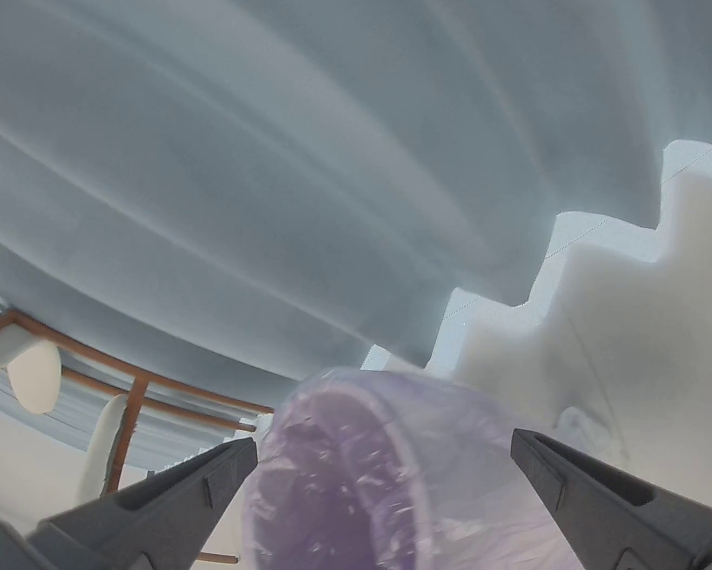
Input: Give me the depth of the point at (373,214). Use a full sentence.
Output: The depth of the point at (373,214) is 336 mm.
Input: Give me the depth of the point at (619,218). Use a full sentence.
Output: The depth of the point at (619,218) is 263 mm.
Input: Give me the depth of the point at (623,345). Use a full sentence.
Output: The depth of the point at (623,345) is 236 mm.
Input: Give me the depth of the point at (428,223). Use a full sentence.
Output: The depth of the point at (428,223) is 269 mm.
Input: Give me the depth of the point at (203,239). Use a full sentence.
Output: The depth of the point at (203,239) is 258 mm.
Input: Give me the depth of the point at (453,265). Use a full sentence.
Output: The depth of the point at (453,265) is 347 mm.
